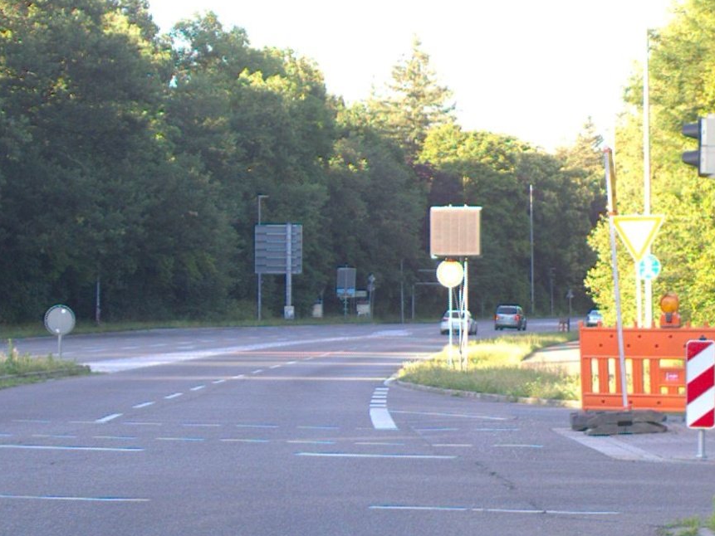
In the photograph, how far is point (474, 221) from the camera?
6413cm

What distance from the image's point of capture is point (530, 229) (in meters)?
64.0

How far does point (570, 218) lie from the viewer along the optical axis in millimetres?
44247

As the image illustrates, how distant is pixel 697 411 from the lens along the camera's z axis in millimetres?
24841

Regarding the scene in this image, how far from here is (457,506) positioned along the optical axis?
59.3 ft

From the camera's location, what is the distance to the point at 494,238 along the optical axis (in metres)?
63.8
